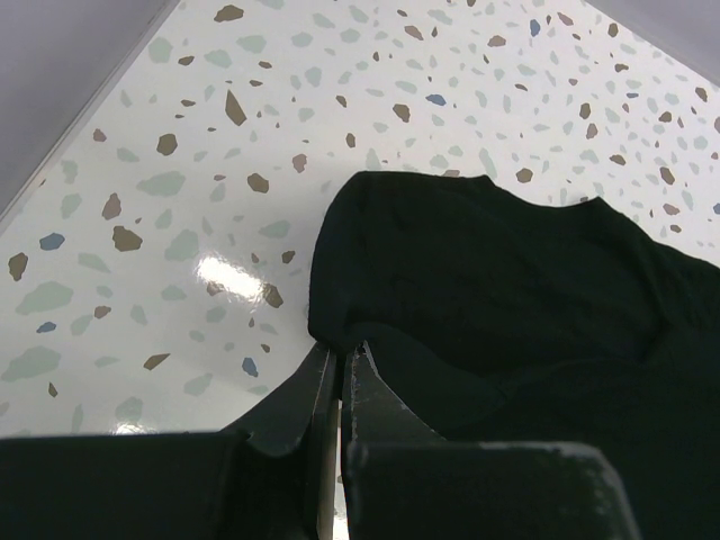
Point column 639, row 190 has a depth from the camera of 17.6 in.
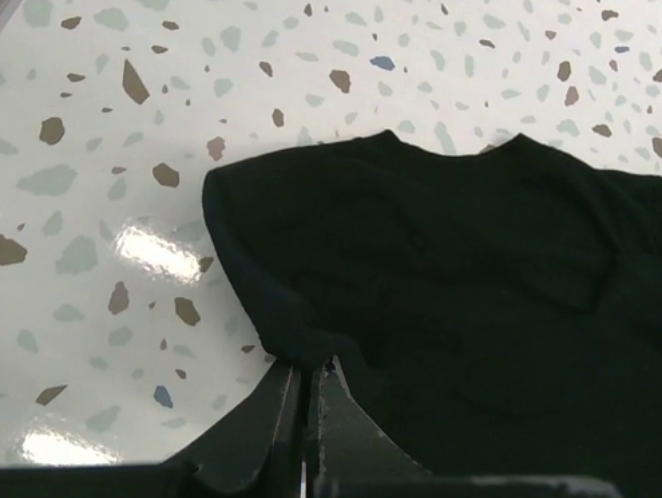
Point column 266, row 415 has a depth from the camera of 3.7 in.
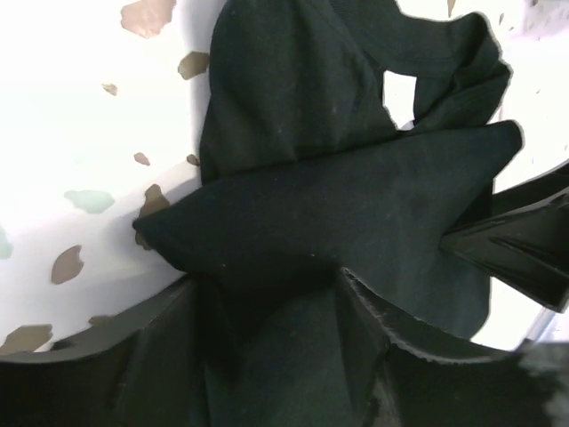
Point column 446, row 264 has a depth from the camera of 10.0 in.
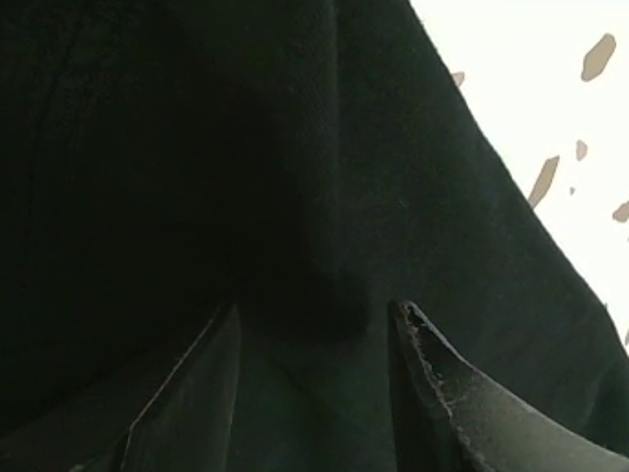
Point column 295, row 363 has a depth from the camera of 6.5 in.
